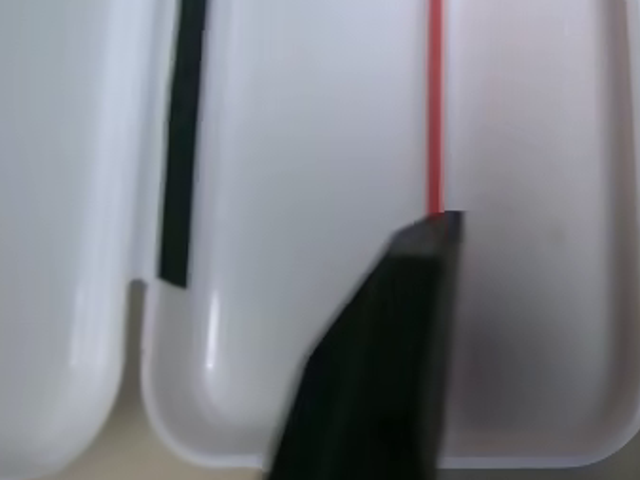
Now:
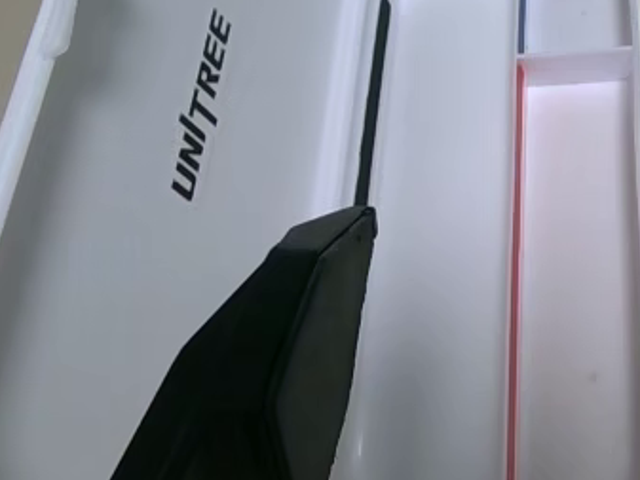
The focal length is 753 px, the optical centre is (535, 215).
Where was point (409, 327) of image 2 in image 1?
[276, 167]
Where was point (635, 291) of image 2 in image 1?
[618, 105]
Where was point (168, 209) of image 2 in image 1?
out of view
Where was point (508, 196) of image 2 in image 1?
out of view
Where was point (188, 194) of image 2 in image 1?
out of view
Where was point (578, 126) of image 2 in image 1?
out of view
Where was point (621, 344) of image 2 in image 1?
[599, 185]
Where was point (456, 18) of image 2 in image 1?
out of view
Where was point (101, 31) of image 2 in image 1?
out of view
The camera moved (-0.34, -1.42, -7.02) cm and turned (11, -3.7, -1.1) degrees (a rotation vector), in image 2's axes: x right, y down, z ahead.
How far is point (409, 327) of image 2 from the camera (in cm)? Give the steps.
In image 1: (276, 167)
Lens distortion: small
Without the rotation = (276, 167) rotated by (-11, 3.7, 1.1) degrees = (328, 307)
Parallax in x = 328 - 409 = -81 px
Pixels from centre = 328 - 535 = -207 px
Depth = (focal length * move right - pixels from centre * move ahead) / parallax = (753 * (-0.34) - (-207) * (-7.02)) / (-81) = (-256.02 - 1453.14) / (-81) = -1709.16 / (-81) = 21.1 cm
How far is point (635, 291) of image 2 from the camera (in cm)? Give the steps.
In image 1: (618, 105)
Lens distortion: small
Without the rotation = (618, 105) rotated by (-11, 3.7, 1.1) degrees = (667, 252)
Parallax in y = 252 - 291 = -39 px
Pixels from centre = 252 - 215 = 37 px
Depth = (focal length * move down - pixels from centre * move ahead) / parallax = (753 * (-1.42) - 37 * (-7.02)) / (-39) = (-1069.26 - (-259.74)) / (-39) = -809.52 / (-39) = 20.8 cm
